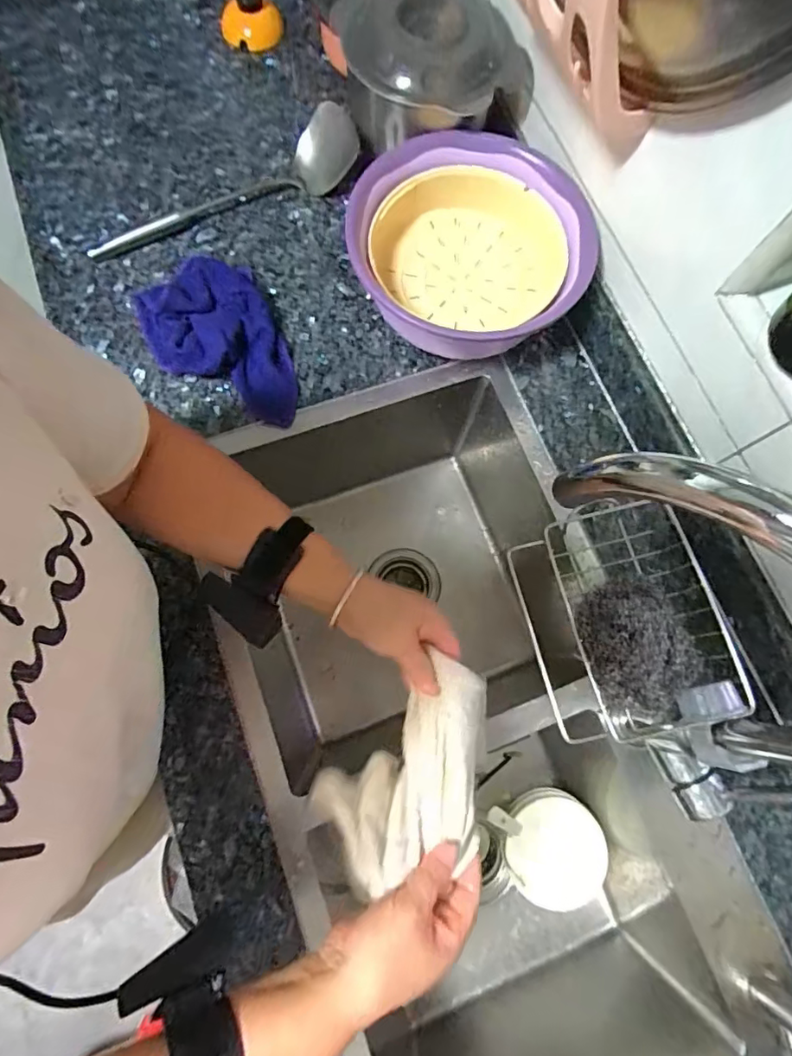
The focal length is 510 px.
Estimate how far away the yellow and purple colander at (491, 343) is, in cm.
59.4
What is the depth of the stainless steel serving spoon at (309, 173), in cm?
63.6
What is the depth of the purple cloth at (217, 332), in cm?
58.6
